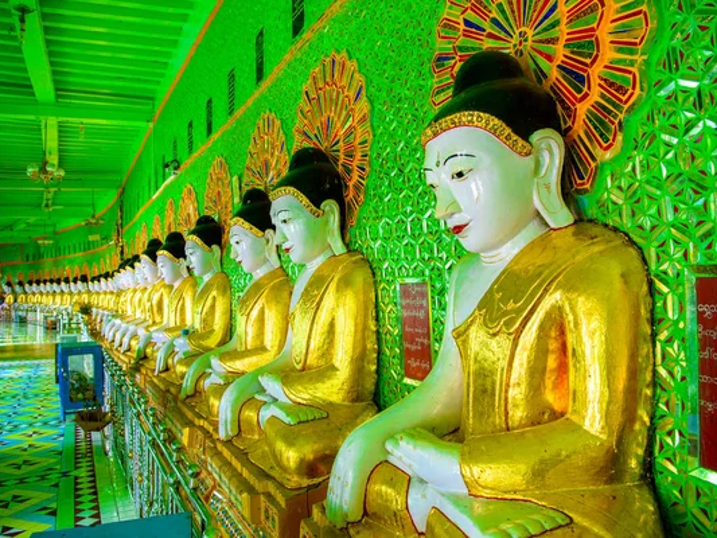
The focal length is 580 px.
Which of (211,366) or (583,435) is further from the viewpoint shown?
(211,366)

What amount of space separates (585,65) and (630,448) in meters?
0.96

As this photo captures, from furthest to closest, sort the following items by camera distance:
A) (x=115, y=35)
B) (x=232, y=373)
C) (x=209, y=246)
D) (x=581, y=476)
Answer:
(x=115, y=35), (x=209, y=246), (x=232, y=373), (x=581, y=476)

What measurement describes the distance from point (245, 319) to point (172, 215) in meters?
4.86

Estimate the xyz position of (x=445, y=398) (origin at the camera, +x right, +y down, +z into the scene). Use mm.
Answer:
(248, 368, 1647)

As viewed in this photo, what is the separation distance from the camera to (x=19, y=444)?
6.23 m

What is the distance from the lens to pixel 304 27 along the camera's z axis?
327 cm

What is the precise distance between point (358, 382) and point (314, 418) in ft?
1.00

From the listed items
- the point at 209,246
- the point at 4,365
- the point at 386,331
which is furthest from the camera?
the point at 4,365

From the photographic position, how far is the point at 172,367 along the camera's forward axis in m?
4.06

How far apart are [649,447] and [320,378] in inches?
49.2

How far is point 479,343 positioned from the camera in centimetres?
149

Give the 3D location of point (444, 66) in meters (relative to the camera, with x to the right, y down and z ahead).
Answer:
(0.30, -0.71, 2.05)

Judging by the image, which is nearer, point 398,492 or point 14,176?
point 398,492

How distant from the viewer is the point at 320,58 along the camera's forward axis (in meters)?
3.06

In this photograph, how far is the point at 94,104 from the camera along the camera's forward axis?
355 inches

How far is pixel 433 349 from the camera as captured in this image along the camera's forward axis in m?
2.15

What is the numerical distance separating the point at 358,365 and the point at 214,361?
105cm

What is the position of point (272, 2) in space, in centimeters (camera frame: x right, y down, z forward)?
(-56, -174, 380)

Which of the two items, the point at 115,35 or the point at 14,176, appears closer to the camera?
the point at 115,35

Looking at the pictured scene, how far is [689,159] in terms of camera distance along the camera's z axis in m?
1.27

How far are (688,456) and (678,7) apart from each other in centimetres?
100

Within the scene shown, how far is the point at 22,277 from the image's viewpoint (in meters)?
30.6
